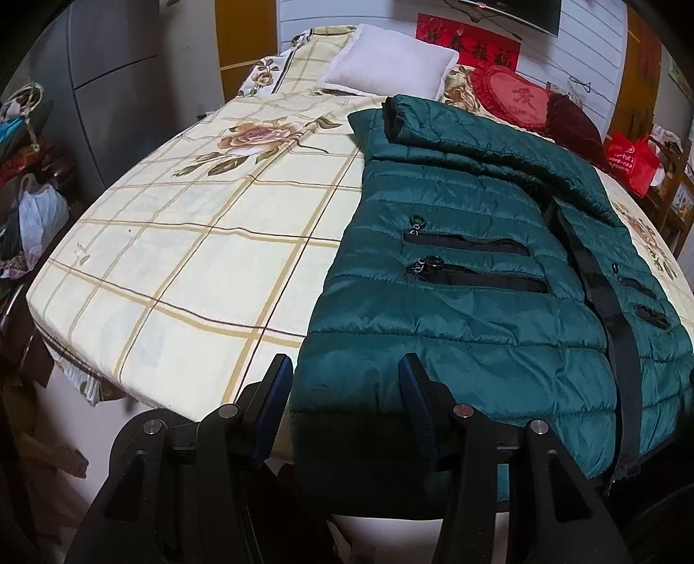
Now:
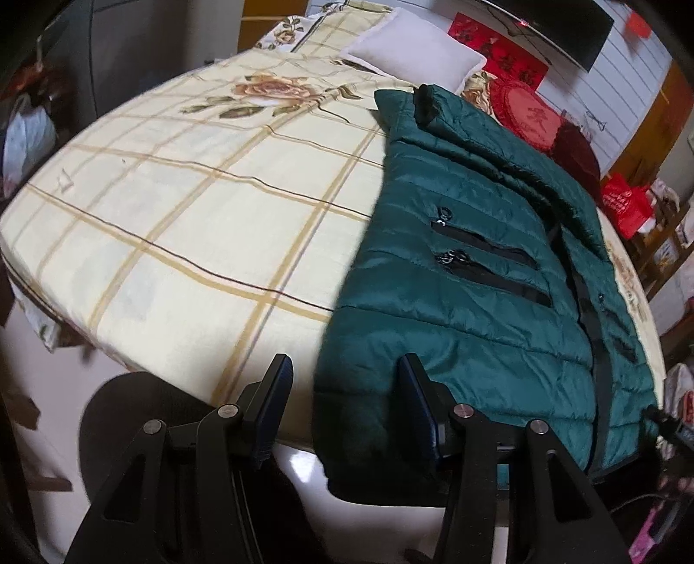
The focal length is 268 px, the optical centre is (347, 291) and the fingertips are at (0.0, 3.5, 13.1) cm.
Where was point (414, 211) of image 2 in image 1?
[382, 228]
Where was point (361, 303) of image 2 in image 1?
[323, 327]
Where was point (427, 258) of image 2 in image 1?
[395, 272]
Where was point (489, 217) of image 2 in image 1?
[470, 214]
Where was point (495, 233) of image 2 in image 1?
[478, 228]
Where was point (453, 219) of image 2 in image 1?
[428, 226]
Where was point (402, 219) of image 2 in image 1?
[368, 239]
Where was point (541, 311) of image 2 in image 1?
[531, 300]
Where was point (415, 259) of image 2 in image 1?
[380, 275]
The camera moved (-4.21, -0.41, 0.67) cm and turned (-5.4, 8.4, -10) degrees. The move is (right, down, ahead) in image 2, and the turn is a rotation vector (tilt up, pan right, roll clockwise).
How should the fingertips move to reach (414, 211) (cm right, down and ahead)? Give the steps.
Same point in image 1: (382, 228)
Lens distortion: small
With the camera's turn undone = (382, 228) rotated by (5.4, -8.4, 10) degrees = (356, 205)
Parallax in x = 356 - 414 = -58 px
Pixels from centre = 356 - 347 = 9 px
Depth = (focal length * move right - pixels from centre * move ahead) / parallax = (268 * (-4.21) - 9 * 0.67) / (-58) = (-1128.28 - 6.03) / (-58) = -1134.31 / (-58) = 19.6 cm
Right of the camera ~ 5.2 cm
Down from the camera ~ -6.2 cm
Offset = (right, down, depth) - fingertips = (5.2, -6.2, 19.6) - (0.0, 3.5, 13.1) = (5.2, -9.7, 6.5) cm
Would the fingertips close on that exact spot? no
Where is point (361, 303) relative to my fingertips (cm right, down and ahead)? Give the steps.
Same point in image 1: (323, 327)
Lens distortion: small
With the camera's turn undone = (323, 327) rotated by (5.4, -8.4, 10) degrees = (279, 294)
Parallax in x = 279 - 361 = -82 px
Pixels from centre = 279 - 347 = -68 px
Depth = (focal length * move right - pixels from centre * move ahead) / parallax = (268 * (-4.21) - (-68) * 0.67) / (-82) = (-1128.28 - (-45.56)) / (-82) = -1082.72 / (-82) = 13.2 cm
Right of the camera = (x - centre x) * depth / focal length = (361 - 347) * 13.2 / 268 = 0.7 cm
Down from the camera = (y - centre y) * depth / focal length = (303 - 291) * 13.2 / 268 = 0.6 cm
Offset = (right, down, depth) - fingertips = (0.7, 0.6, 13.2) - (0.0, 3.5, 13.1) = (0.7, -2.9, 0.1) cm
Would the fingertips close on that exact spot? no
